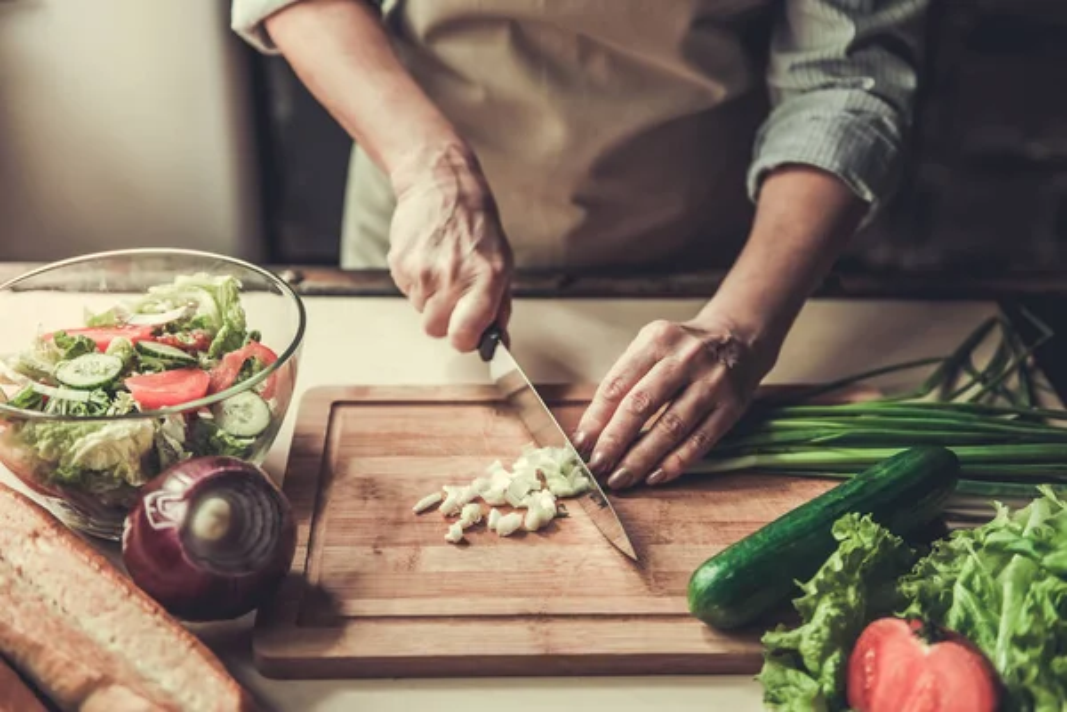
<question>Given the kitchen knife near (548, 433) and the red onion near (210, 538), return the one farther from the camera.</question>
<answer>The kitchen knife.</answer>
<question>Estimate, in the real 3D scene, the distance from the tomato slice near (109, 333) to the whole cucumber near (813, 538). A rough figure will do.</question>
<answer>About 44 cm.</answer>
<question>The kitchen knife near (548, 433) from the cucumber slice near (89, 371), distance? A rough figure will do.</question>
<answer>About 30 cm.</answer>
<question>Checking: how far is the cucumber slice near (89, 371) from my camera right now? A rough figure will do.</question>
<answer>About 104 cm.</answer>
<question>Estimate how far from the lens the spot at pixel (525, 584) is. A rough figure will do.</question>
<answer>About 104 cm.</answer>
